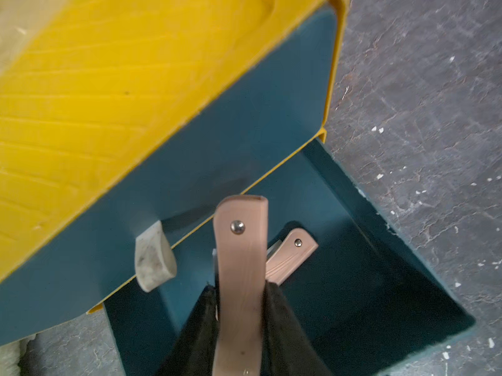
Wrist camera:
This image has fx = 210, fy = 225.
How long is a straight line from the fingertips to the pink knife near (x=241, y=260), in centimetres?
Roughly 3.2cm

